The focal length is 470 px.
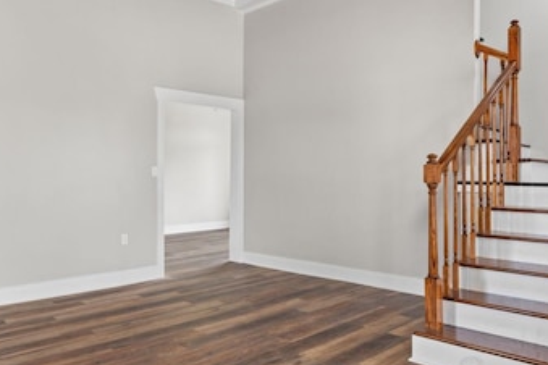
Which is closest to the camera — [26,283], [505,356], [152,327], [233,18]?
[505,356]

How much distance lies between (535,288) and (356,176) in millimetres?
2288

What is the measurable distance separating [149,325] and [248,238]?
2740 mm

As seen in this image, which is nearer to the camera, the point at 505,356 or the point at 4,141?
the point at 505,356

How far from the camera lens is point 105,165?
483cm

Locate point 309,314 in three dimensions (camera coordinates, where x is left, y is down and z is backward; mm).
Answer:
(-277, 1087, -3952)

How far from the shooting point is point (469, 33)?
14.3 ft

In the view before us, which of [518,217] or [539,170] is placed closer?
[518,217]

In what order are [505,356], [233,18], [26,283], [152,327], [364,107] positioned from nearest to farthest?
[505,356]
[152,327]
[26,283]
[364,107]
[233,18]

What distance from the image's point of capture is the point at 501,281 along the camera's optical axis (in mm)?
3238

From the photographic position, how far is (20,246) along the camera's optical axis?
4.18m

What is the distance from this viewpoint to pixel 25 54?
4.19 metres

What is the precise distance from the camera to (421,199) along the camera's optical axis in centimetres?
463

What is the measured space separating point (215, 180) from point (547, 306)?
7.70 meters

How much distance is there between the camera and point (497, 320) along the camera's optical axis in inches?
118

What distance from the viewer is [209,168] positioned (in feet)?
32.5

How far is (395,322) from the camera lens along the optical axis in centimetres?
377

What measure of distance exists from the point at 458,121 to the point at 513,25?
97 centimetres

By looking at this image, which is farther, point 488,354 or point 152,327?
point 152,327

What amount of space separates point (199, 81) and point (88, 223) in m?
2.21

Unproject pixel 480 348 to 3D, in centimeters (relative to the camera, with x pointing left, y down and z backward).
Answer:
(-115, 93, -277)

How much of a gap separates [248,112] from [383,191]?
224 centimetres

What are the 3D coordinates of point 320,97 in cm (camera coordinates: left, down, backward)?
(-52, -98, -548)
